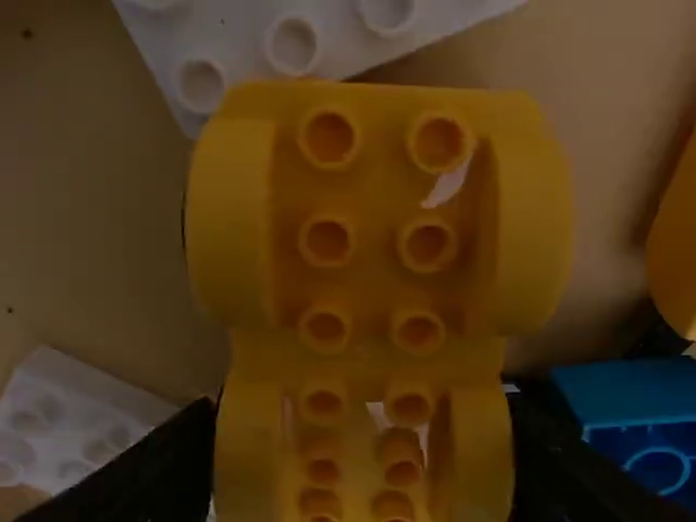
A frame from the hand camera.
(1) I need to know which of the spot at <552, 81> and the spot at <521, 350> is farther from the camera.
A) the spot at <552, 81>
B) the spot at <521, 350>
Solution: B)
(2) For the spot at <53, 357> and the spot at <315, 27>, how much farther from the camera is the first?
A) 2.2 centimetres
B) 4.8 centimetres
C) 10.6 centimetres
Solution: A)
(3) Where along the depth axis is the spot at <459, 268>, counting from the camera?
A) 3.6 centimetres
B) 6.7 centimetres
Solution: B)
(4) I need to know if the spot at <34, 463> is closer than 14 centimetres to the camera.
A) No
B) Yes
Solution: B)
